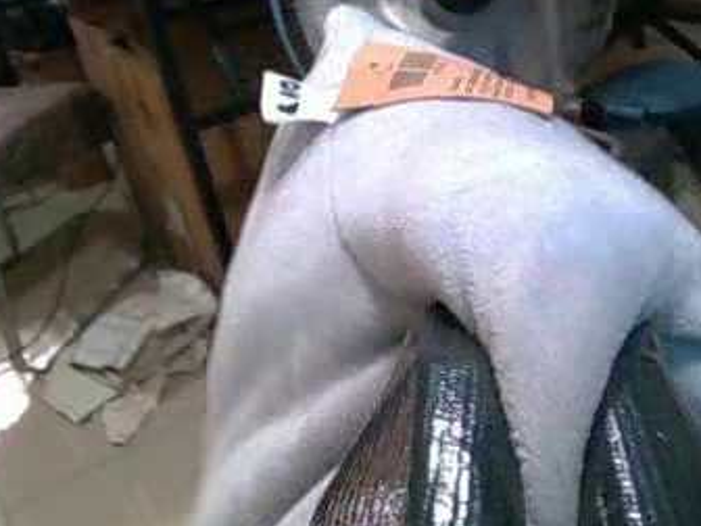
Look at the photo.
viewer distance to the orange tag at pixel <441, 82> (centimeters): 15.0
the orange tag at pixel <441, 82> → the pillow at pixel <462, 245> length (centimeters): 7.4
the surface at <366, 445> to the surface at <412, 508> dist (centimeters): 0.8
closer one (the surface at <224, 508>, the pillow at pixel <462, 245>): pillow at pixel <462, 245>
